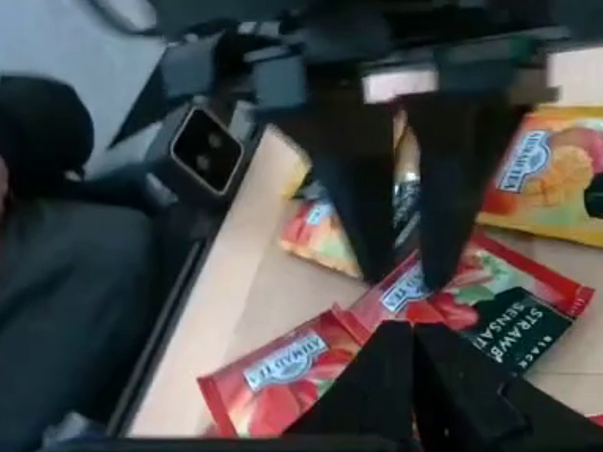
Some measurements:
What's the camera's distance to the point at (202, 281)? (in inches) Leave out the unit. 11.6
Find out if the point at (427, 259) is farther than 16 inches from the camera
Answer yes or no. no
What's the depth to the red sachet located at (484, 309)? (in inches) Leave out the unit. 6.7
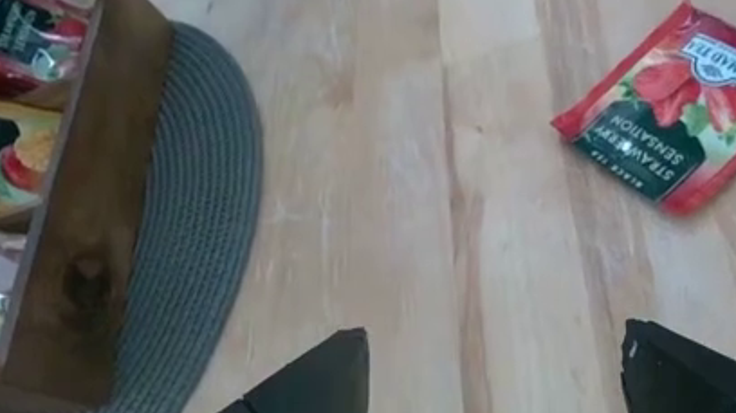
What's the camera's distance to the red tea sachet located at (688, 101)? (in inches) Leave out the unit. 8.1
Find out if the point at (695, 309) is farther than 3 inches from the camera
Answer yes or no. yes
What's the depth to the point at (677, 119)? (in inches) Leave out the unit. 8.0
